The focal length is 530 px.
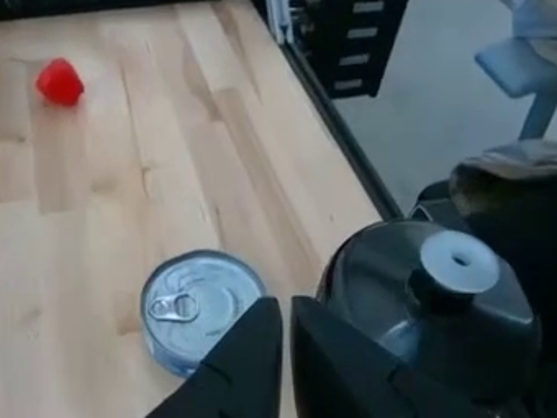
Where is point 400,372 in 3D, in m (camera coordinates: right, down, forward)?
(0.016, 0.022, 0.072)

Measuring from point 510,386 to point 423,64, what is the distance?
207.0cm

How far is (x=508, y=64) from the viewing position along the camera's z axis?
30.28 inches

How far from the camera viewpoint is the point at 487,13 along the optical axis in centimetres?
240.5

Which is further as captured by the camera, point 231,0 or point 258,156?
point 231,0

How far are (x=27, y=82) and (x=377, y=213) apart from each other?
0.364m

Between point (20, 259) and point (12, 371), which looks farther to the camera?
point (20, 259)

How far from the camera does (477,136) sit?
6.009ft

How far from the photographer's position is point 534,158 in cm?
75.7

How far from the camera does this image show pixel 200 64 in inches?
22.30

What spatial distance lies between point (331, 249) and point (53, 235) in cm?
22.0

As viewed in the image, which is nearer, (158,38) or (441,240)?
(441,240)

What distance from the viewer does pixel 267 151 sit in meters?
0.493

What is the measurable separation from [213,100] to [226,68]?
0.059 meters

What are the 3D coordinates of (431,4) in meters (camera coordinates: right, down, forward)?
(0.662, -0.892, 2.385)

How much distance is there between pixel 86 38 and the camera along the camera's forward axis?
0.574 m

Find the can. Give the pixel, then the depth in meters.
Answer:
(199, 308), 0.346 meters

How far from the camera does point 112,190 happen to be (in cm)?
43.9
